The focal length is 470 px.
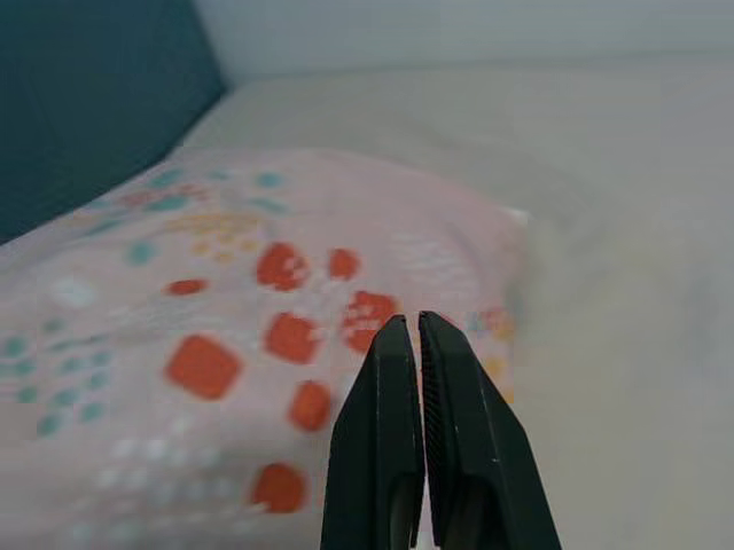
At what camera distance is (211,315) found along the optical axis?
22.7 cm

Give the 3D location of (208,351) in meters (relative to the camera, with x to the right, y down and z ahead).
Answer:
(-0.072, 0.037, 0.209)

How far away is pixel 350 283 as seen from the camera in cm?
26.7

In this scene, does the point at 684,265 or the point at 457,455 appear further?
the point at 684,265

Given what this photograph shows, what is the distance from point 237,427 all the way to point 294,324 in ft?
0.20

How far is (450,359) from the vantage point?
86 mm

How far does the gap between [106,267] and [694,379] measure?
1.342 ft

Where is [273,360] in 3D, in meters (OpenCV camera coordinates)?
(-0.043, 0.042, 0.215)

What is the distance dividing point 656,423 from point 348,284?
0.814ft

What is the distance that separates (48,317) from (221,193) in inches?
5.60

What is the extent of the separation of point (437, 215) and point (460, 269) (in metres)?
0.05

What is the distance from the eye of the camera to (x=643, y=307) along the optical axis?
407mm

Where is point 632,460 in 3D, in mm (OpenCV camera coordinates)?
(179, 129, 312)

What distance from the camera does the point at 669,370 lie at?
1.181ft

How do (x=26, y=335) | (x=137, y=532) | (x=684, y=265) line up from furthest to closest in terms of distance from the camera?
(x=684, y=265) → (x=26, y=335) → (x=137, y=532)

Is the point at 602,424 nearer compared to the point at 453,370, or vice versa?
the point at 453,370

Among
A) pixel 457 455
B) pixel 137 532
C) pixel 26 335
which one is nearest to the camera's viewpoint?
pixel 457 455

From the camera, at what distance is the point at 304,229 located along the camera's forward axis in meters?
0.29

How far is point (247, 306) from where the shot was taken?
239 mm

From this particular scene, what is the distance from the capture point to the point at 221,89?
85.6 cm

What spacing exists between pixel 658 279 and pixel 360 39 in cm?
60.7

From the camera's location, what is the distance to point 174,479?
17.5 cm

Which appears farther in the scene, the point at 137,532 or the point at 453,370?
the point at 137,532
